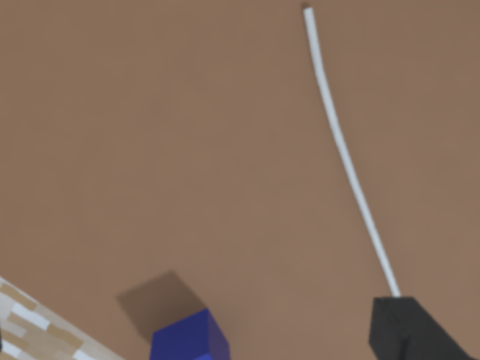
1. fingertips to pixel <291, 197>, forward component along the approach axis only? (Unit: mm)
221 mm forward.
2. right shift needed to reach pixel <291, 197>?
yes
